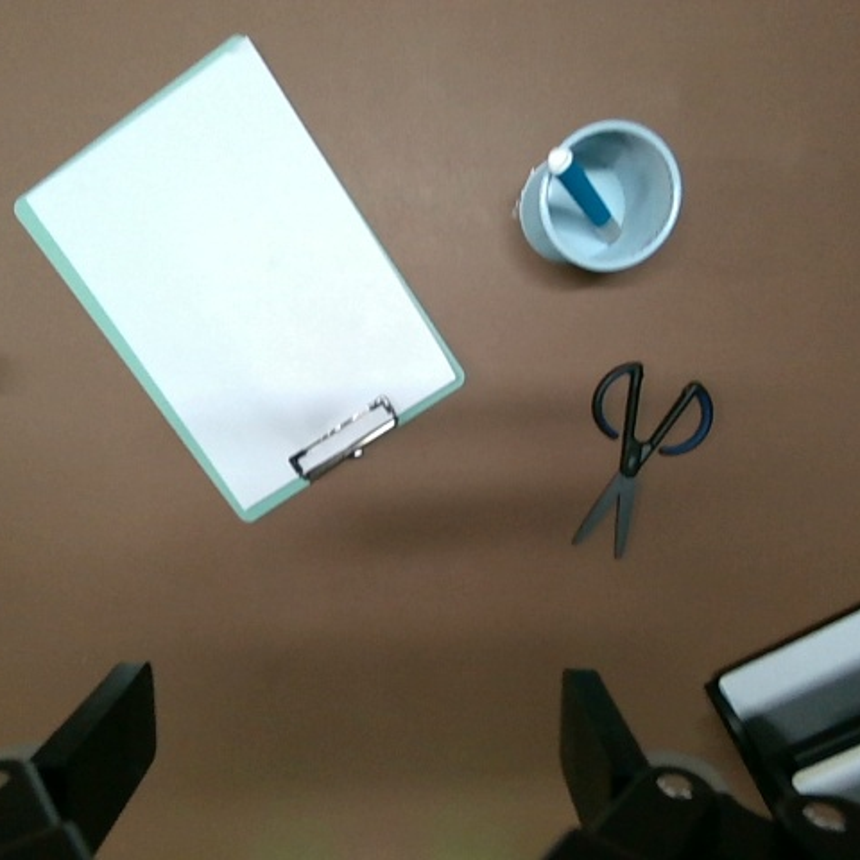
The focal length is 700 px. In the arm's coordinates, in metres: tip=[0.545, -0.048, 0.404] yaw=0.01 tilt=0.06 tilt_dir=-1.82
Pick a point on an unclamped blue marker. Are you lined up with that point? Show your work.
Unclamped blue marker: pixel (567, 169)
Where the gripper would land: (398, 419)
Gap right in the picture: about 0.110 m
Gap up in the picture: about 0.172 m
Picture right, in the arm's axes = (cos(yaw), sin(yaw)) = (cos(0.01), sin(0.01)) = (1.000, 0.010)
Picture up, in the arm's axes = (-sin(yaw), cos(yaw)) = (-0.010, 1.000)
Move = gap right * picture right + gap up * picture up = 0.110 * (1.000, 0.010) + 0.172 * (-0.010, 1.000) = (0.108, 0.173) m
Goal = tip + move = (0.545, -0.048) + (0.108, 0.173) = (0.653, 0.125) m
Length of the move = sqrt(0.108^2 + 0.173^2) = 0.204 m
Lined up (within 0.02 m)? 0.204 >= 0.02, so no
